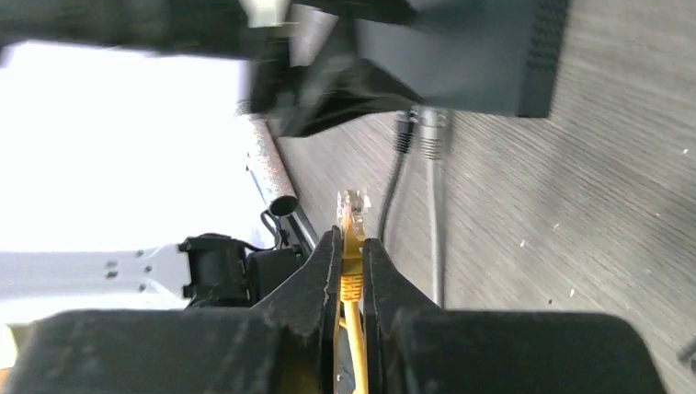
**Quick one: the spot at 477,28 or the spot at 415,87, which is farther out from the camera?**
Of the spot at 415,87 and the spot at 477,28, the more distant from the viewpoint is the spot at 415,87.

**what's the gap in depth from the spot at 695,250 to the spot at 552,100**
The offset in depth of the spot at 552,100 relative to the spot at 695,250 is 1.9 inches.

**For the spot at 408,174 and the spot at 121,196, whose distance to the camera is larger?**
Ranking the spot at 408,174 and the spot at 121,196 by depth, the farther comes out as the spot at 121,196.

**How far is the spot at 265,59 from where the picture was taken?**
The spot at 265,59 appears at a camera distance of 6.4 inches.

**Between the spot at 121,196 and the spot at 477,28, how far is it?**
Taking depth into account, the spot at 477,28 and the spot at 121,196 are 25.6 inches apart.

